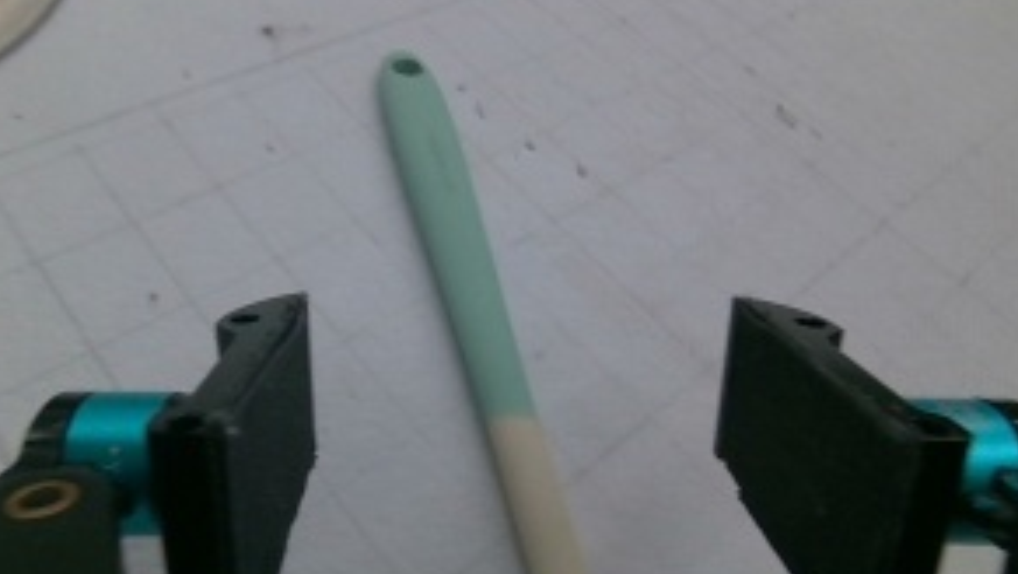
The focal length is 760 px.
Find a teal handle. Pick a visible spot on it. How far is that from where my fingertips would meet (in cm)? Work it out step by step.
Where the fingertips would meet: at (509, 364), depth ≈ 11.4 cm
Teal handle: at (414, 113), depth ≈ 18.6 cm
Forward = object depth - fingertip depth = 18.6 - 11.4 = 7.2 cm
Right of the fingertips ≈ -1.7 cm
Down from the fingertips ≈ -5.7 cm
Straight-line distance = sqrt(forward^2 + right^2 + down^2) = sqrt(7.2^2 + (-1.7)^2 + (-5.7)^2) = 9.3 cm
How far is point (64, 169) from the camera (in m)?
0.162
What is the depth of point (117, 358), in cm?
13.9
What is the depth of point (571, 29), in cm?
22.5
